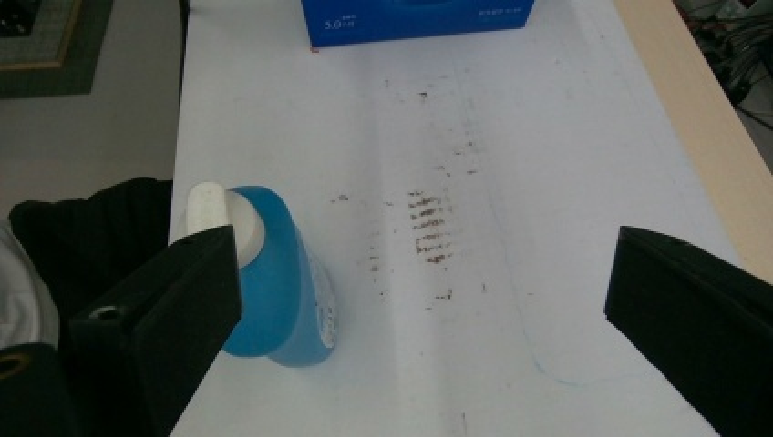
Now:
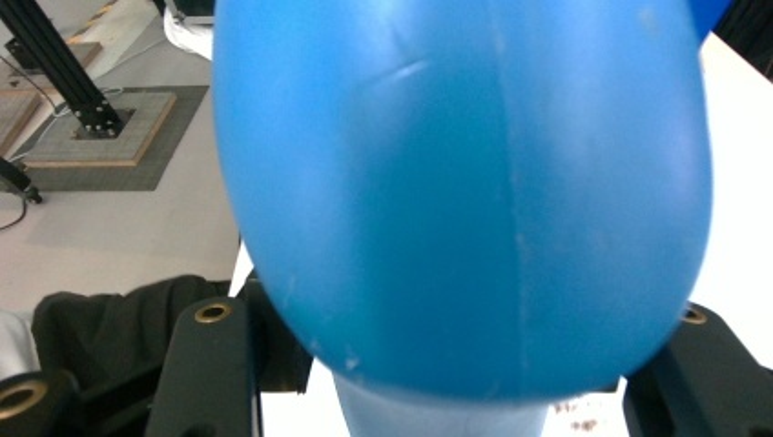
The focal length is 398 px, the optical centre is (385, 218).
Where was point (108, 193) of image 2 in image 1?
[39, 99]
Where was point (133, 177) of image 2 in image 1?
[62, 80]
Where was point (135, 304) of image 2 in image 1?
[99, 206]
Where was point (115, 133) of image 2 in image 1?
[26, 29]
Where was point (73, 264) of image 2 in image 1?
[25, 176]
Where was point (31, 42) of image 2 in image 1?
out of view
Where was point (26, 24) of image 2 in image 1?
out of view
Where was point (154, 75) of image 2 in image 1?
out of view
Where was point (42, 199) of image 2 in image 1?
out of view
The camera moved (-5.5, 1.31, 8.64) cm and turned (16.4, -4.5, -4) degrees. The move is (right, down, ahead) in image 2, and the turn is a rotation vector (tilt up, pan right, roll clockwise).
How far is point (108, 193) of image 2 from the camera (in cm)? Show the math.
In image 1: (39, 99)
Lens distortion: small
Without the rotation = (39, 99) rotated by (-16.4, 4.5, 4) degrees = (109, 200)
Disparity in y = 200 - 193 = 7 px, too small to triangulate
Depth ≈ 126.8 cm
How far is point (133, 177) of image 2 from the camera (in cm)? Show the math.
In image 1: (62, 80)
Lens distortion: small
Without the rotation = (62, 80) rotated by (-16.4, 4.5, 4) degrees = (133, 185)
Disparity in y = 185 - 177 = 8 px, too small to triangulate
Depth ≈ 130.8 cm
